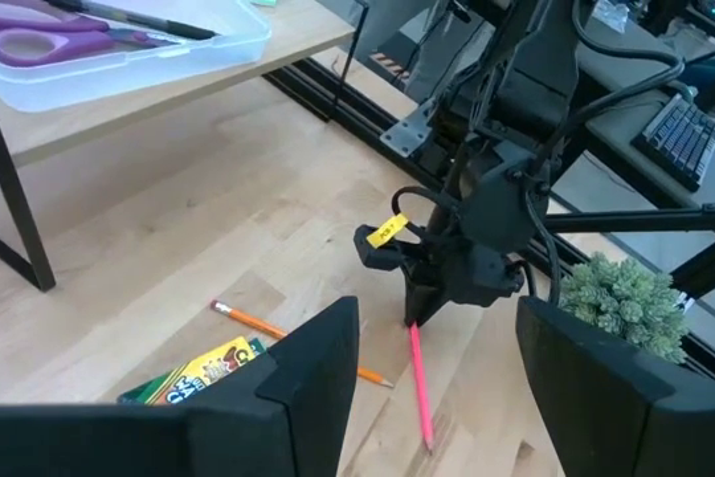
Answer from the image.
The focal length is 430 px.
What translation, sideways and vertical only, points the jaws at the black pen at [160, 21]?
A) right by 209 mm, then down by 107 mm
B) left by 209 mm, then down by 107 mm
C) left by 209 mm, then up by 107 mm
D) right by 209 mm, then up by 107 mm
C)
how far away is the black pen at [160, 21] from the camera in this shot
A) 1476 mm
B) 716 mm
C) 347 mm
C)
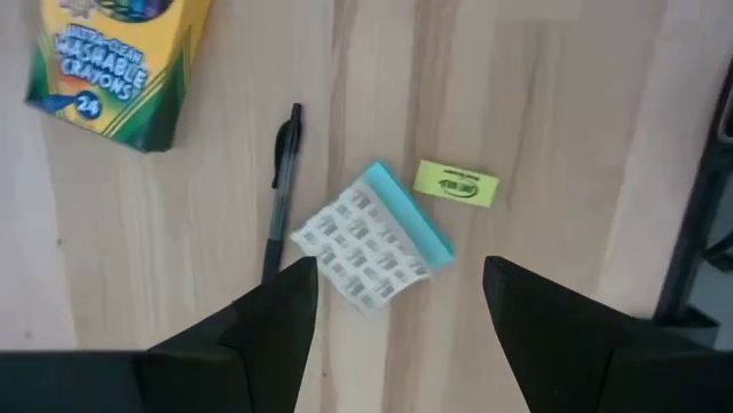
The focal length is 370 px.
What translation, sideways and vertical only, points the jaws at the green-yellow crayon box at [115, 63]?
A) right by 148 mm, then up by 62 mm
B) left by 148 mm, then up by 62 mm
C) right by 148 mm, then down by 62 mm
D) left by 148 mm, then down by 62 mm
B)
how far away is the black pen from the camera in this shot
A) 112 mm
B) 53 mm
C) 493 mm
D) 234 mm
D)
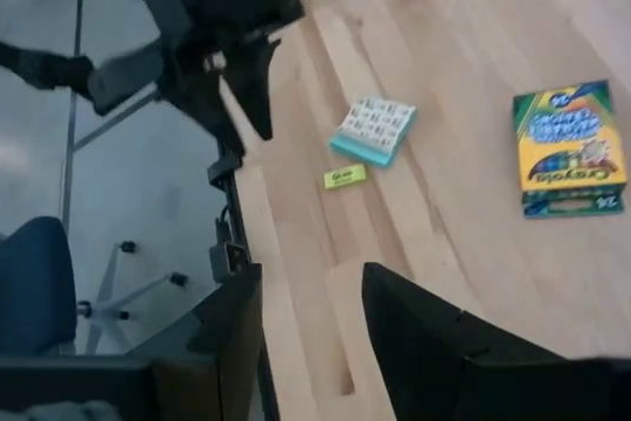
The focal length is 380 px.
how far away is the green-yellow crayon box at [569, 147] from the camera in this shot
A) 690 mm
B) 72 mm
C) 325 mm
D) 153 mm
C)
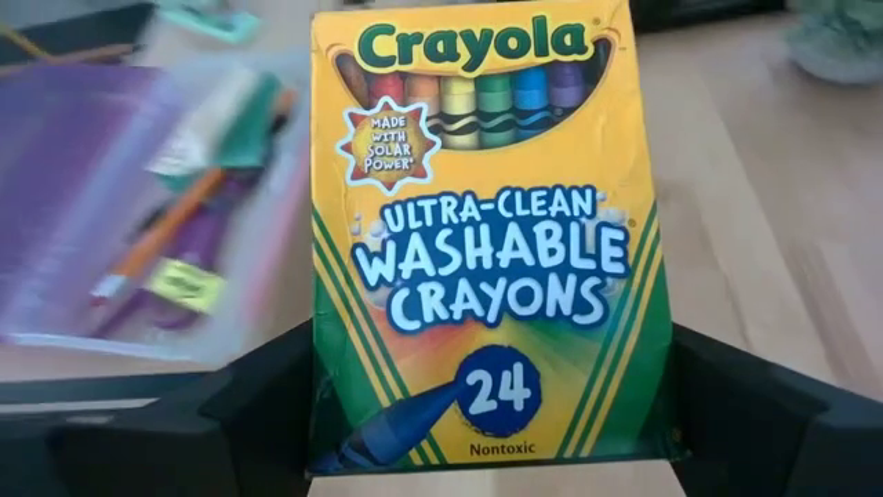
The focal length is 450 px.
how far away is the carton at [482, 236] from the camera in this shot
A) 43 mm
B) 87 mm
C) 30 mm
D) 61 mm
B)
